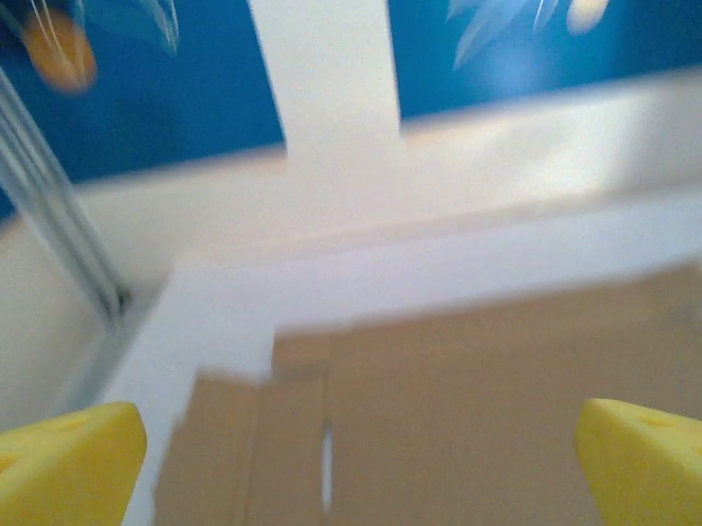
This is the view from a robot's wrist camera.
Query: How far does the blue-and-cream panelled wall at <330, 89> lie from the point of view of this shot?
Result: Around 43.9 centimeters.
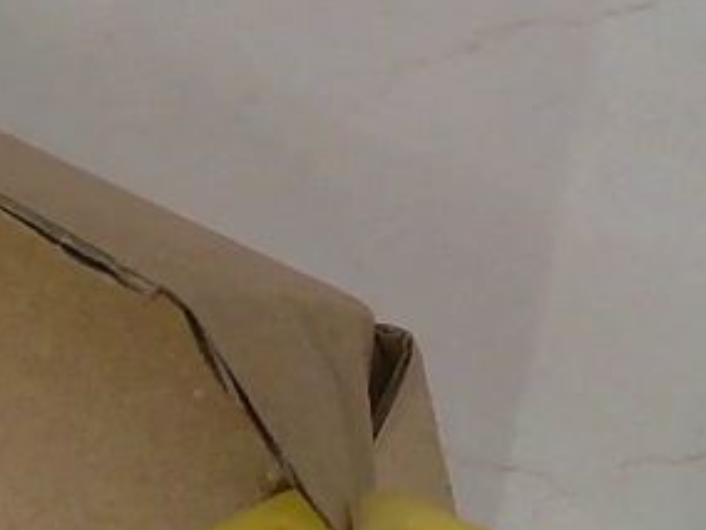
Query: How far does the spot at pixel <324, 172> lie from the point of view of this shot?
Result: Around 33.6 centimeters.
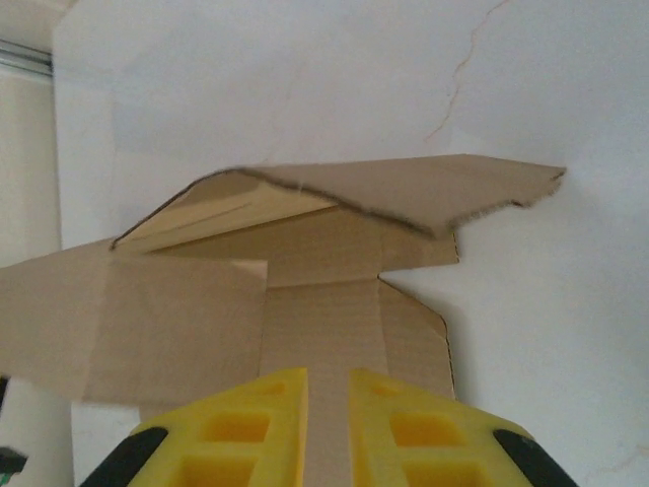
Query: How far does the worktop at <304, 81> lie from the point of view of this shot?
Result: Around 27.9 centimeters.
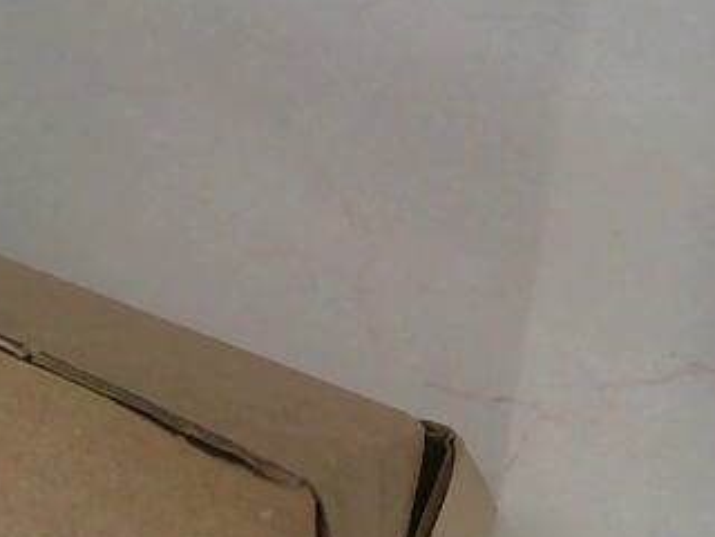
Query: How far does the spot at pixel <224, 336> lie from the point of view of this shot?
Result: Around 29.4 centimeters.
